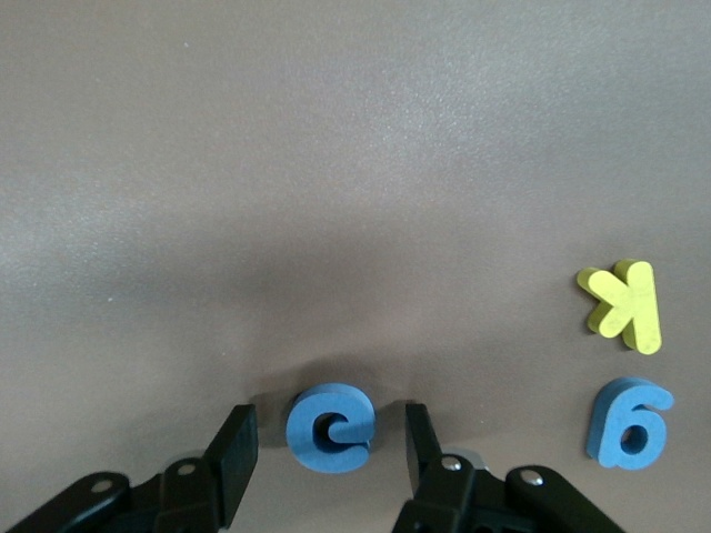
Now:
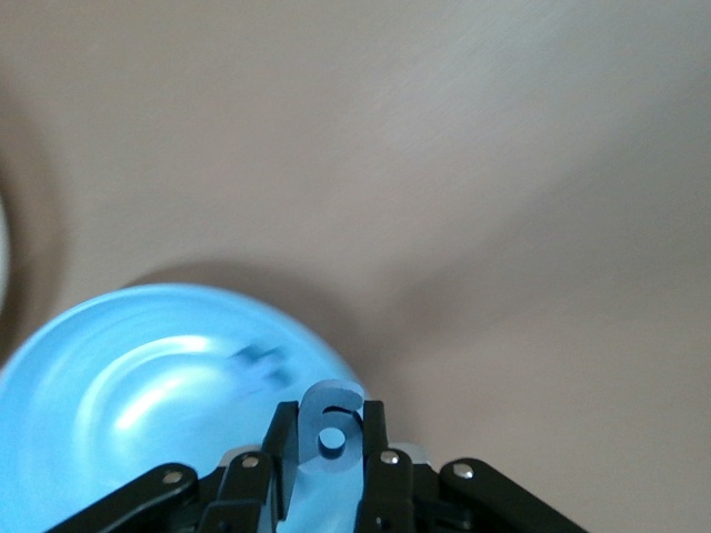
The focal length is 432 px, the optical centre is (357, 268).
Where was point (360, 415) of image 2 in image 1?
on the gripper
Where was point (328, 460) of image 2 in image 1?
moved
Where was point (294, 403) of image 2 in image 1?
on the gripper
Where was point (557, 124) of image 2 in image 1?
[209, 319]
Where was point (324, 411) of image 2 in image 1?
moved
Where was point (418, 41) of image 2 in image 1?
[58, 146]
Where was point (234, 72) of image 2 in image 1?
out of view
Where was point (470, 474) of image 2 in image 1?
on the gripper
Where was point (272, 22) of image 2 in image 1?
out of view
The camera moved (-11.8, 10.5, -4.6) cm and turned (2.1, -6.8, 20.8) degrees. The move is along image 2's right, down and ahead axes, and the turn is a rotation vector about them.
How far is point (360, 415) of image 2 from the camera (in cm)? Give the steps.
Same point in image 1: it moves with the camera, so can't triangulate
Depth by eye: about 15.6 cm
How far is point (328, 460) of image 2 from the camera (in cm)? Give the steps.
Same point in image 1: it moved, so can't triangulate
Depth by eye: about 15.3 cm
